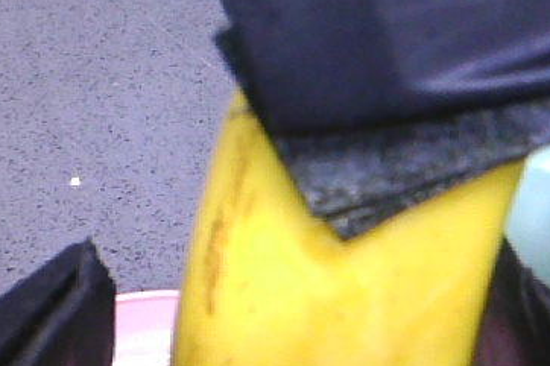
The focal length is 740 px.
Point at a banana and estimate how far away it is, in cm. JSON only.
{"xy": [324, 348], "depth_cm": 8.4}
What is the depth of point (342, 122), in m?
0.08
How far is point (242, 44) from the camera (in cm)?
7.6
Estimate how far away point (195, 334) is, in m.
0.09
